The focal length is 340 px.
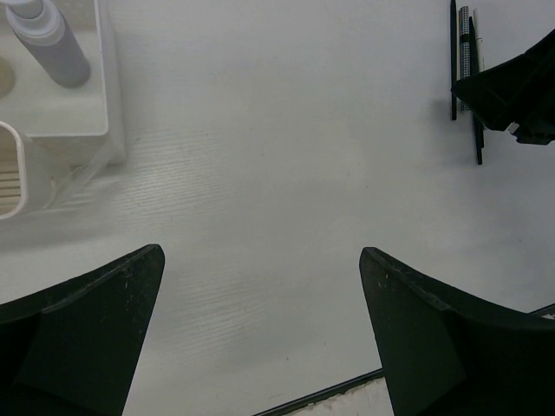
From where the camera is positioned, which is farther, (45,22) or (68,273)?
(68,273)

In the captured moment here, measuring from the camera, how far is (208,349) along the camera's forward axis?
1.000 feet

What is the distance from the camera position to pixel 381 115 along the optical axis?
0.369 meters

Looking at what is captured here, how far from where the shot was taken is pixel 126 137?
290 millimetres

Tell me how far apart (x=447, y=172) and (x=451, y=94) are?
0.095m

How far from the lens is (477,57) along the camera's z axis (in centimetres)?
41.0

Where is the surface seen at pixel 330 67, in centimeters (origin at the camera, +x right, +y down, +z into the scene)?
(5.9, -15.3, 35.2)

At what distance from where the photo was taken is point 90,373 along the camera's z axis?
92 millimetres

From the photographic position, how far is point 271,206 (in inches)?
12.89

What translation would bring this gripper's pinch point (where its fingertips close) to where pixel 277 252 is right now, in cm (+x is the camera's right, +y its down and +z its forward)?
(0.9, 2.1, 17.8)

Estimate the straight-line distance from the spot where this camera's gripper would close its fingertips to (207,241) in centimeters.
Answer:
16.8

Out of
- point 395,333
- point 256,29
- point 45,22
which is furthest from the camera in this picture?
point 256,29

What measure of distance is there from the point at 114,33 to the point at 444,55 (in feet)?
1.176

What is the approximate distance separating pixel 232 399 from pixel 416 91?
378mm

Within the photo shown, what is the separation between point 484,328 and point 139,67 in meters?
0.318

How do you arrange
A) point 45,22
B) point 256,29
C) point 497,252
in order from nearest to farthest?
point 45,22 < point 256,29 < point 497,252

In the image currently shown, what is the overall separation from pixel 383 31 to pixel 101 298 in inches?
15.61

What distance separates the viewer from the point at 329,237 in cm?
34.5

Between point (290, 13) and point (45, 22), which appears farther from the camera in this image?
point (290, 13)

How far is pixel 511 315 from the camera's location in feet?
0.242

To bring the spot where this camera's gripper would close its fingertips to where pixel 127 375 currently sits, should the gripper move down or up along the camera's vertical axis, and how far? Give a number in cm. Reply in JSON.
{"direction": "down", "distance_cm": 3.9}

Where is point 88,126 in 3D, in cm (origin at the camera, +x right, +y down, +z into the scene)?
(-15.4, -7.2, 27.8)

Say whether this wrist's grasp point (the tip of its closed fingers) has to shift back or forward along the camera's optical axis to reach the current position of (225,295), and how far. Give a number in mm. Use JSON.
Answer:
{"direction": "forward", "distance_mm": 162}

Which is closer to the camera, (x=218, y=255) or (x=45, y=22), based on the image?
(x=45, y=22)

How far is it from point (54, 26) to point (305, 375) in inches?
13.48

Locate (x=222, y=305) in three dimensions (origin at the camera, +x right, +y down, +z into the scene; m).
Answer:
(-0.047, 0.084, 0.310)

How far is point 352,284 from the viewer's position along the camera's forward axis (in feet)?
1.152
